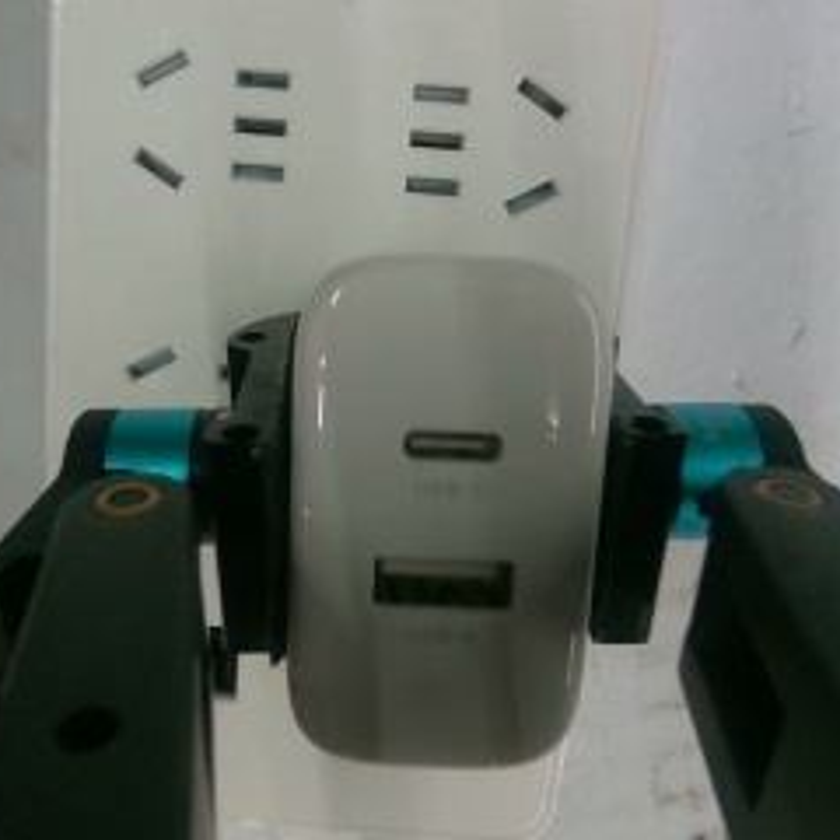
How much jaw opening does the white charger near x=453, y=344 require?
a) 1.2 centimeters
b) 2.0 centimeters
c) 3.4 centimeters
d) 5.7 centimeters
c)
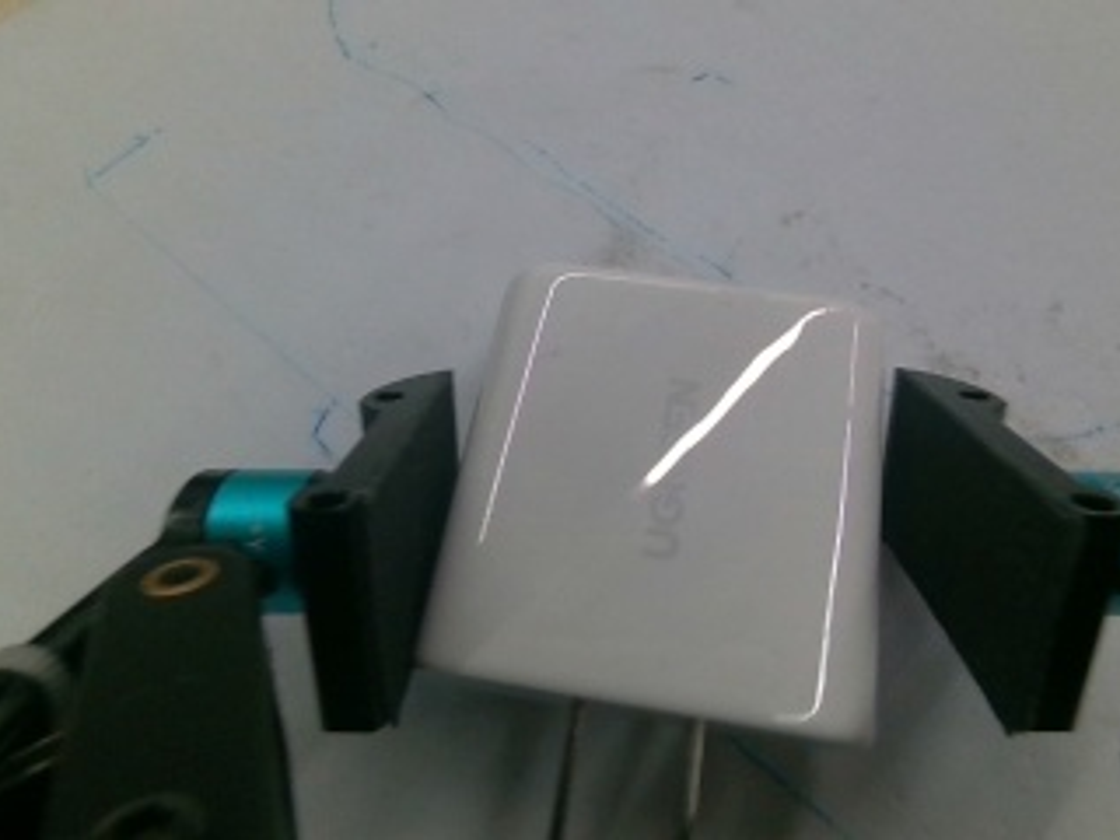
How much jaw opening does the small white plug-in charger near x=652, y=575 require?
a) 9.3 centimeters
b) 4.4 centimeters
b)
